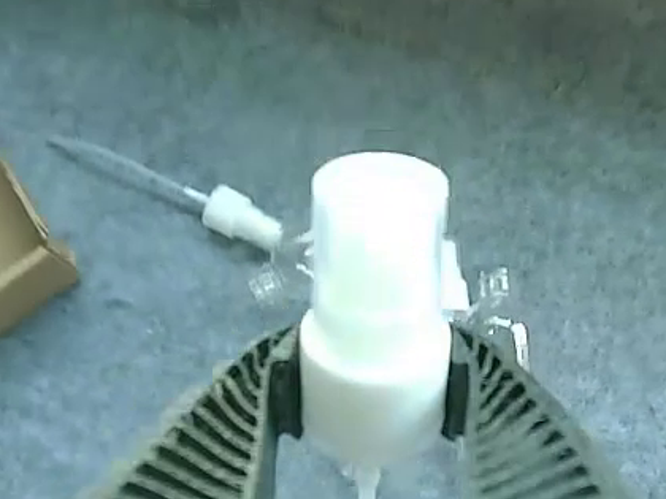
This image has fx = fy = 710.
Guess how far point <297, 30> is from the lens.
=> approx. 0.420 meters
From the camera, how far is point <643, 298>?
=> approx. 0.355 meters
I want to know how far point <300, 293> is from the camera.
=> approx. 0.371 meters
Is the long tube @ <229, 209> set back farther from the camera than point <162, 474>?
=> yes
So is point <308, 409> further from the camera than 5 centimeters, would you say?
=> yes
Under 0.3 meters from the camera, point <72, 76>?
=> no
